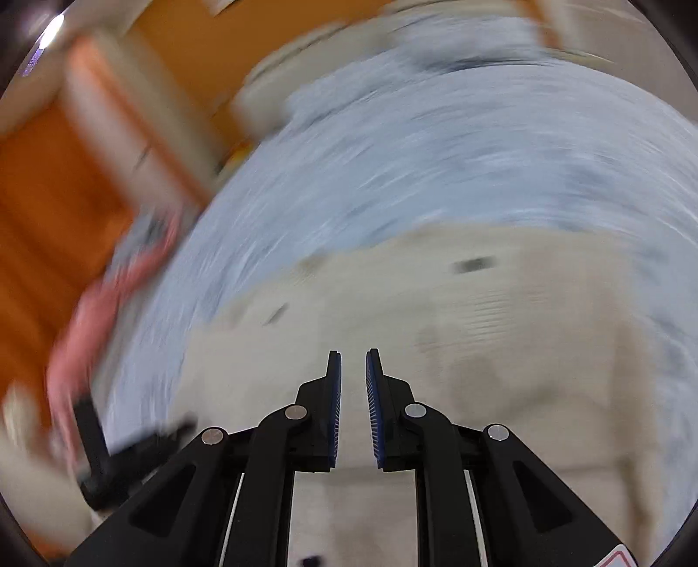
<question>camera-to-spot at pixel (194, 206) minus camera-to-sweater at (480, 332)?</question>
<answer>~138.5 cm.</answer>
<question>What distance separates the spot at pixel (458, 260) from the camera?</question>
<answer>~24.2 cm.</answer>
<question>What's the depth of the spot at pixel (388, 210) in this frame?</question>
<answer>~35.1 cm.</answer>
<question>Is the spot at pixel (564, 191) more in the foreground than the spot at pixel (316, 218)? Yes or no?</question>
<answer>Yes.</answer>
